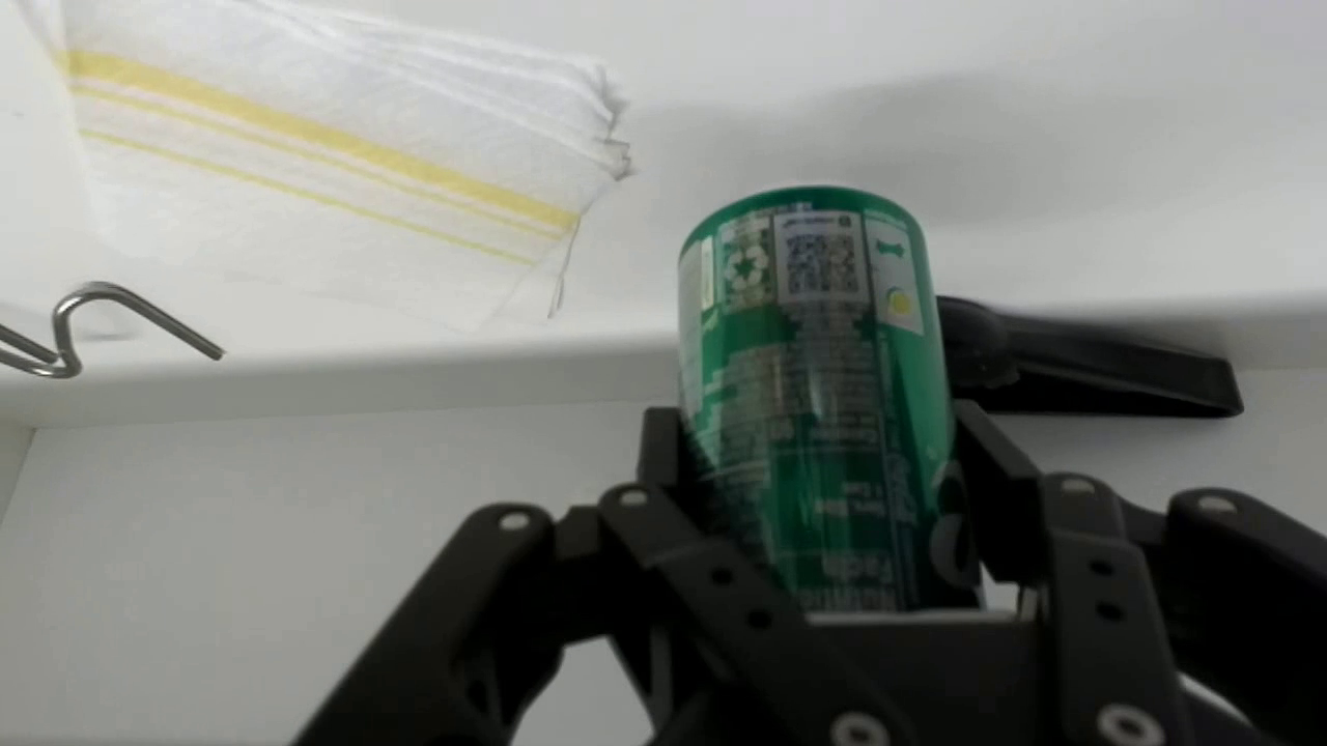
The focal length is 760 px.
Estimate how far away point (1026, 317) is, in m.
0.341
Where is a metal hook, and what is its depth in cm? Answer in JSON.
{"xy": [115, 295], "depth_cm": 32.3}
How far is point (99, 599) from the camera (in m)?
0.462
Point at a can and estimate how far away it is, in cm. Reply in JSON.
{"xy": [819, 312], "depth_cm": 14.3}
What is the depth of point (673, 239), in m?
0.283
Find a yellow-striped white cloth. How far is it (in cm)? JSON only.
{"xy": [332, 176], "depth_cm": 24.9}
